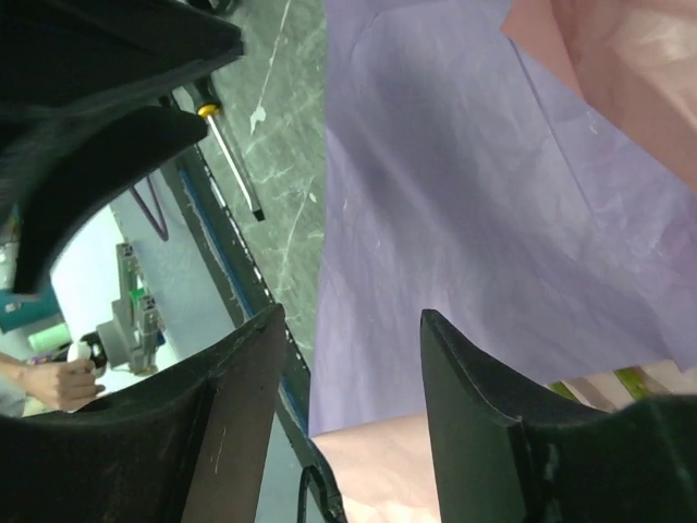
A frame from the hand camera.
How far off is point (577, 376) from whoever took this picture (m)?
Estimated at 0.179 m.
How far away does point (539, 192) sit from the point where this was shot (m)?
That's 0.170 m.
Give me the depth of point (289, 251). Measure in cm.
Its depth is about 36.8 cm.
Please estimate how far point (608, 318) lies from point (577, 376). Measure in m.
Close to 0.031 m.
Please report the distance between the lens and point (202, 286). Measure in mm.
Depth: 591 mm.
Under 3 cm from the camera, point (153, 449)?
No.
